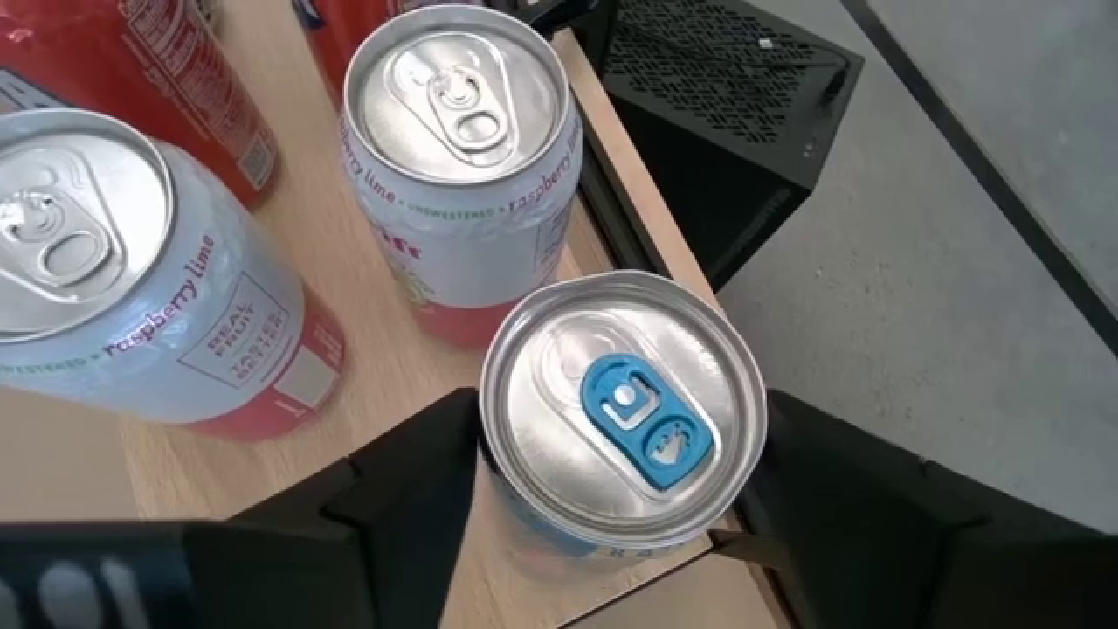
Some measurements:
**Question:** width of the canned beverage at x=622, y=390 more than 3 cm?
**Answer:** yep

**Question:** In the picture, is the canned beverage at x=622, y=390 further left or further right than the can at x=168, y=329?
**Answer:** right

